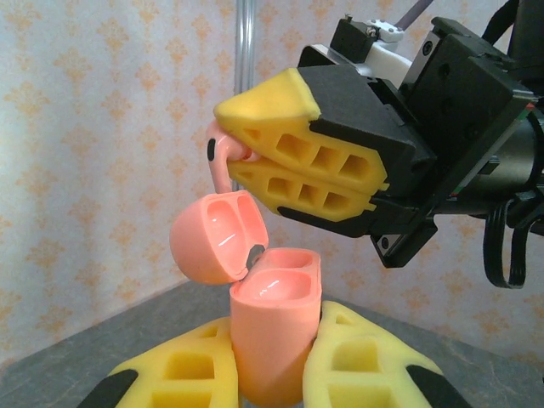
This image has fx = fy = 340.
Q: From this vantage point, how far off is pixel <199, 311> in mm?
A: 697 mm
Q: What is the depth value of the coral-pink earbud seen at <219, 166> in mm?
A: 120 mm
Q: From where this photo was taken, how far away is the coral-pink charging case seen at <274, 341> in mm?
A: 68 mm
